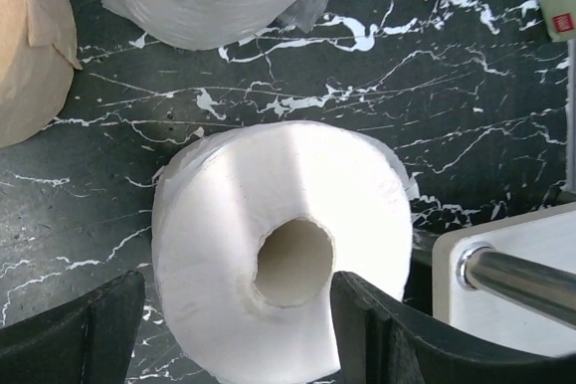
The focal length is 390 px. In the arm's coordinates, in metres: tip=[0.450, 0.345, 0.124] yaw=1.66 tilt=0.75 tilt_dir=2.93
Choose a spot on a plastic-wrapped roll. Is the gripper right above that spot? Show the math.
Plastic-wrapped roll: at (9, 62)
Where the gripper would land: (236, 277)
Error right in the picture ≈ -0.069 m
Error up in the picture ≈ 0.071 m
Picture right, in the arm's axes = (cos(yaw), sin(yaw)) = (cos(1.66), sin(1.66)) = (-0.089, 0.996)
Picture up, in the arm's axes = (-sin(yaw), cos(yaw)) = (-0.996, -0.089)
Move = error right · picture right + error up · picture up = -0.069 · (-0.089, 0.996) + 0.071 · (-0.996, -0.089) = (-0.065, -0.075) m
Target = tip + move = (0.450, 0.345) + (-0.065, -0.075) = (0.385, 0.270) m
Length of the move = √((-0.065)² + (-0.075)²) = 0.099 m
Lined up (within 0.02 m)? 0.099 ≥ 0.02, so no
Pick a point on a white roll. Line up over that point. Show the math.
White roll: at (268, 208)
Where the gripper would land: (236, 277)
Error right in the picture ≈ 0.011 m
Error up in the picture ≈ 0.027 m
Picture right, in the arm's axes = (cos(yaw), sin(yaw)) = (cos(1.66), sin(1.66)) = (-0.089, 0.996)
Picture up, in the arm's axes = (-sin(yaw), cos(yaw)) = (-0.996, -0.089)
Move = error right · picture right + error up · picture up = 0.011 · (-0.089, 0.996) + 0.027 · (-0.996, -0.089) = (-0.028, 0.009) m
Target = tip + move = (0.450, 0.345) + (-0.028, 0.009) = (0.422, 0.354) m
Length of the move = √((-0.028)² + 0.009²) = 0.029 m
Lined up before the move (within 0.02 m)? 0.029 ≥ 0.02, so no
